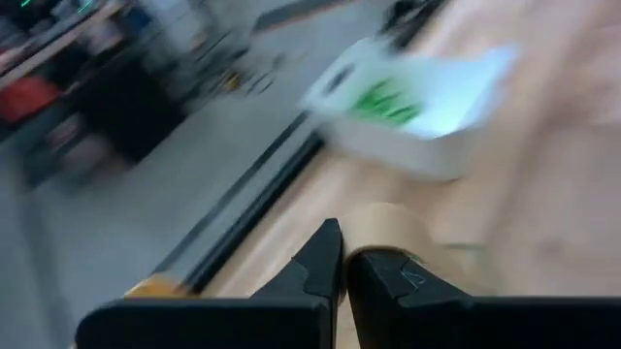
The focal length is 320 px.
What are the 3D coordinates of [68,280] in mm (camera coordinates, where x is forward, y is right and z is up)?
(1812, -1427, -602)

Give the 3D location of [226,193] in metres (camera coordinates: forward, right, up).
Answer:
(1.780, -0.490, -0.090)

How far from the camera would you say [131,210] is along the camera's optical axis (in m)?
2.020

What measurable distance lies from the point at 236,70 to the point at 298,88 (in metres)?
0.869

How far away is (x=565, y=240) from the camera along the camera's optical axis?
0.259 metres

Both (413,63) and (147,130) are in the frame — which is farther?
(147,130)

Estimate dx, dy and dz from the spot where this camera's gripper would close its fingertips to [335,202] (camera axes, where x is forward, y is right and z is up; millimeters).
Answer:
(263, 16, -10)

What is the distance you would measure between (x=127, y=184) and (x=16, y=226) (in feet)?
3.575

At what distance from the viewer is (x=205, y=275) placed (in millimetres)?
360

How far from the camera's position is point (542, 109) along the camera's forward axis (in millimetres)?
346

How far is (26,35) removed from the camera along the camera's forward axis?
2.152m

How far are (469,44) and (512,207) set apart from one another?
0.286 meters

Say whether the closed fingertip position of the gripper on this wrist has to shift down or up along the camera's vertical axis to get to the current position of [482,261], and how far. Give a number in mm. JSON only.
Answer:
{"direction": "down", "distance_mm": 54}

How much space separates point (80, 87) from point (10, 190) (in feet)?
5.507

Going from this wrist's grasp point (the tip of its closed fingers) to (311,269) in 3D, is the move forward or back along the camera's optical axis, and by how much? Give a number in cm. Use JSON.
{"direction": "back", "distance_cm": 4.1}

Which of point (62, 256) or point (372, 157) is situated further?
point (62, 256)

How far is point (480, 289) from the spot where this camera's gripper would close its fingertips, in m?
0.211

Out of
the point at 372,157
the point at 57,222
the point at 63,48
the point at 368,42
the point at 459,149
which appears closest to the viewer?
the point at 459,149

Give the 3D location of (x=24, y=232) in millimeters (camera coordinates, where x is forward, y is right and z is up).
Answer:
(2345, -2174, -413)

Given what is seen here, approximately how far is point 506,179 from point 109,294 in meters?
1.913

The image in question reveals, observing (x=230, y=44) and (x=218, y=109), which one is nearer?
(x=218, y=109)

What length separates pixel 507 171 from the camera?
316 mm

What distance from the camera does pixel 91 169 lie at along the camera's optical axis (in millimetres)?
2585

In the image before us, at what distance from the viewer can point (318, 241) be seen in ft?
0.279

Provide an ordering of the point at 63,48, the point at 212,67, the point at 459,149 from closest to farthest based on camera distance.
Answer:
1. the point at 459,149
2. the point at 63,48
3. the point at 212,67

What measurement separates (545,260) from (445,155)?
0.386ft

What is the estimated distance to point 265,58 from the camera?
2.685m
